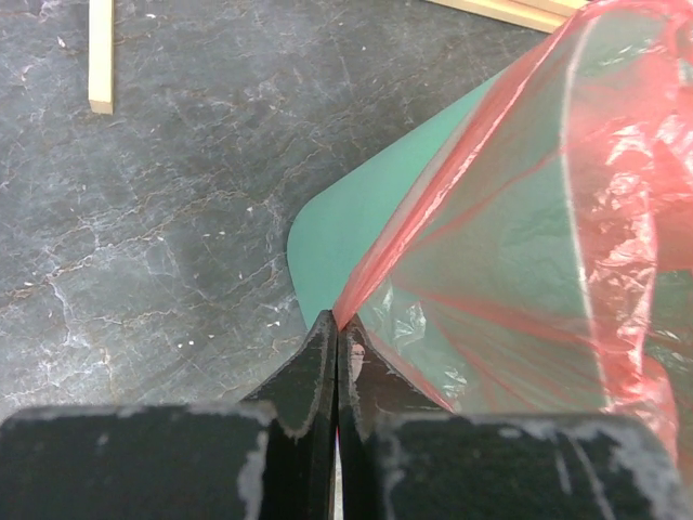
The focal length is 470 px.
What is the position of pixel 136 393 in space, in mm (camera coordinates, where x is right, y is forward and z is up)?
(-135, 298, -86)

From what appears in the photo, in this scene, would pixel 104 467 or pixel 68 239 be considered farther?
pixel 68 239

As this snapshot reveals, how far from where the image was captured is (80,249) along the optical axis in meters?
0.290

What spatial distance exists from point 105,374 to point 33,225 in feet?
0.330

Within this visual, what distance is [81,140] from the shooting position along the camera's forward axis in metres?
0.293

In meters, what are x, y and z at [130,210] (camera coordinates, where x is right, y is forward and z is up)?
(-0.141, 0.303, 0.032)

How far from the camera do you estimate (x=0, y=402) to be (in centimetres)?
26.8

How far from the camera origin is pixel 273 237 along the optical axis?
341 millimetres

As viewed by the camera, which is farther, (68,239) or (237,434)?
(68,239)

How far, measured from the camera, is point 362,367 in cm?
9.5

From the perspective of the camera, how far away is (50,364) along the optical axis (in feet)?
0.917

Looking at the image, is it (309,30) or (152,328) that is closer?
(152,328)

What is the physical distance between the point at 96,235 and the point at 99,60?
106mm

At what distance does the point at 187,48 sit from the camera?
0.324 metres

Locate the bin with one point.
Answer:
(354,222)

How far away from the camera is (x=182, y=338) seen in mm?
312

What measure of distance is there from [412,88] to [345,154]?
0.294ft

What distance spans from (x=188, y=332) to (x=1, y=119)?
17.0cm
